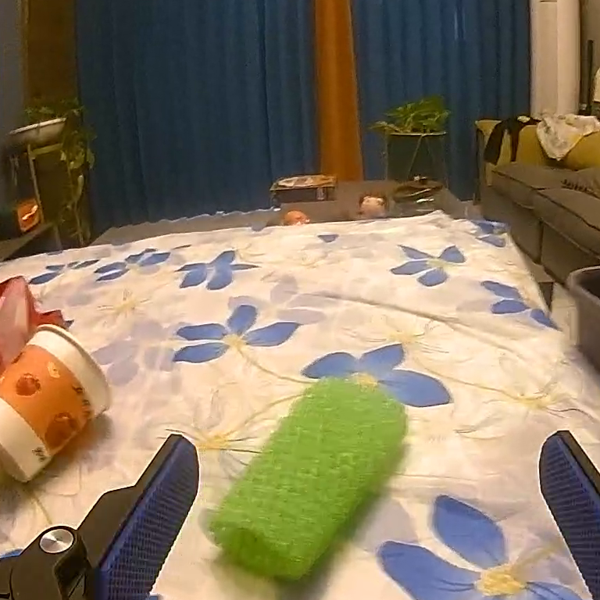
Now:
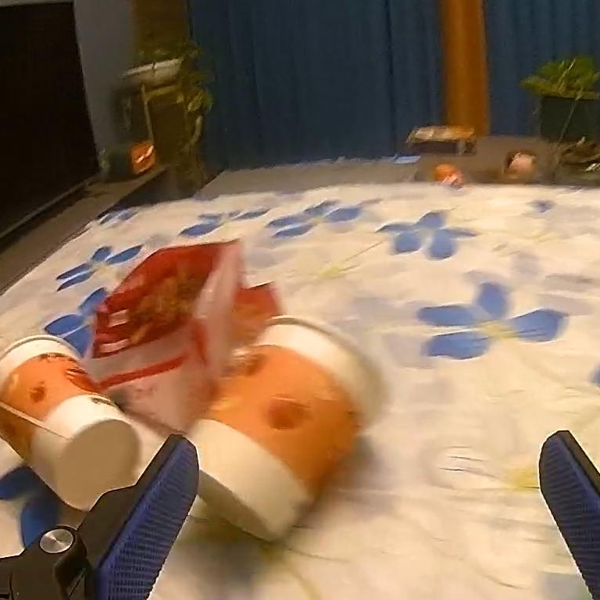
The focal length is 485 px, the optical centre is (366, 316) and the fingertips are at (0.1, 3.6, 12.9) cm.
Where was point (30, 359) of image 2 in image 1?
out of view
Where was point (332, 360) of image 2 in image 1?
[63, 352]
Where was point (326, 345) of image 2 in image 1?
[62, 342]
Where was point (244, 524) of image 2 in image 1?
[9, 468]
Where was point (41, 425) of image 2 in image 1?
out of view
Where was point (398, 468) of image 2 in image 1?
[124, 437]
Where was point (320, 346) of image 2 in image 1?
[58, 343]
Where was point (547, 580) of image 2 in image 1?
[206, 513]
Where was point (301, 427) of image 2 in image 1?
[34, 394]
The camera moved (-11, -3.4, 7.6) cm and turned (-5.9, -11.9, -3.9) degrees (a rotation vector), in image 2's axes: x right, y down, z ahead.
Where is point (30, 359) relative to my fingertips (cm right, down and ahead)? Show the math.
In image 1: out of view, so can't triangulate
Depth by eye: about 20.5 cm
Right of the camera: about -17.3 cm
Down from the camera: about 2.2 cm
Offset = (right, down, depth) - fingertips = (-17.3, 2.2, 20.5) - (0.1, 3.6, 12.9) = (-17.4, -1.4, 7.6) cm
Between the fingers? no
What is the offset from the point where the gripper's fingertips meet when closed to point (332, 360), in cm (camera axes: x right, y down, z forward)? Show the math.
In image 1: (63, 352)
Lens distortion: too large to triangulate
Depth by eye: about 19.7 cm
Right of the camera = (x - centre x) * depth / focal length = (332 - 366) * 19.7 / 485 = -1.4 cm
Down from the camera = (y - centre y) * depth / focal length = (360 - 316) * 19.7 / 485 = 1.8 cm
Offset = (right, down, depth) - fingertips = (-1.4, 1.8, 19.7) - (0.1, 3.6, 12.9) = (-1.5, -1.8, 6.8) cm
Between the fingers? no
